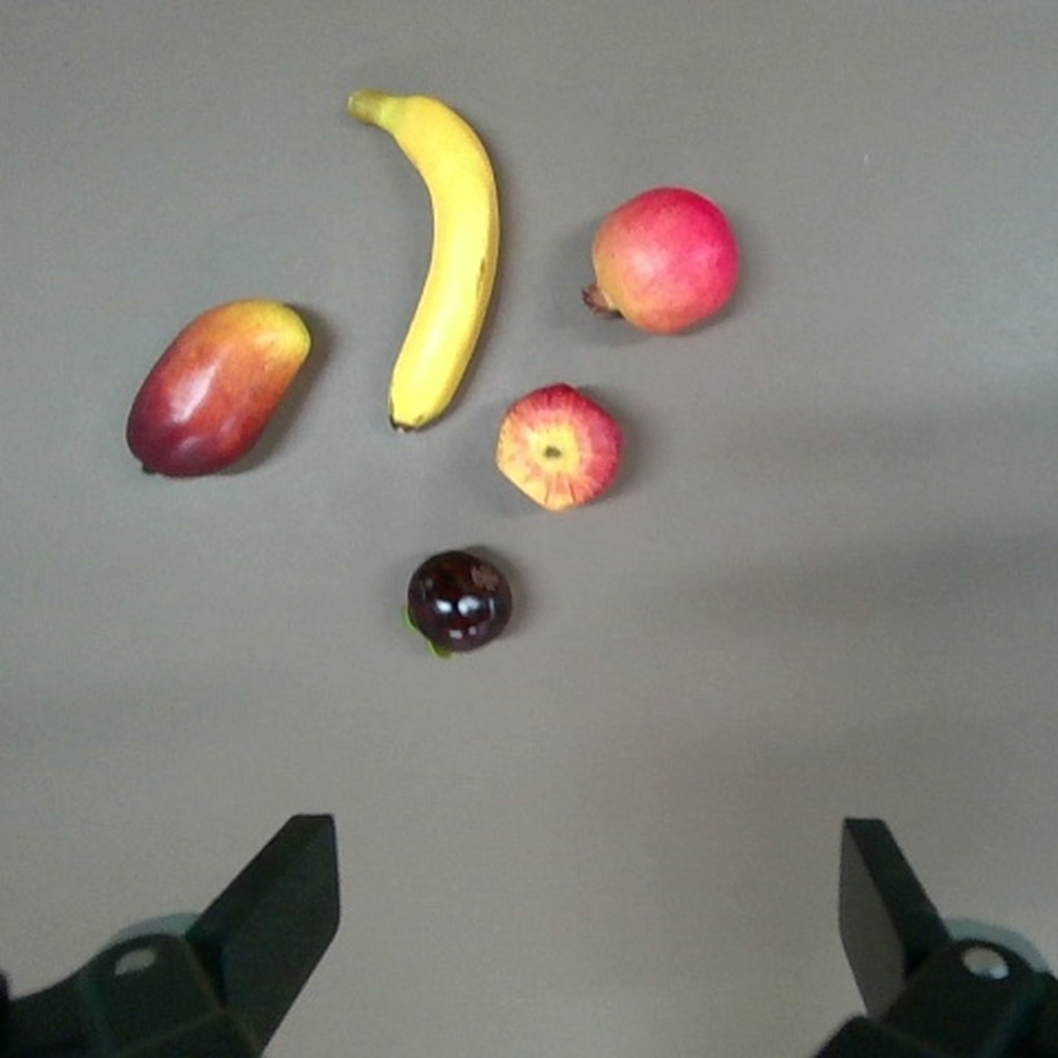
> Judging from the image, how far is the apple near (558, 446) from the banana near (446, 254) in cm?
approximately 12.4 cm
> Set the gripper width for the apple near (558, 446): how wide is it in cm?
approximately 6.6 cm
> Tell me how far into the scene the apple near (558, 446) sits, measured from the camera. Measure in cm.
approximately 45.7 cm
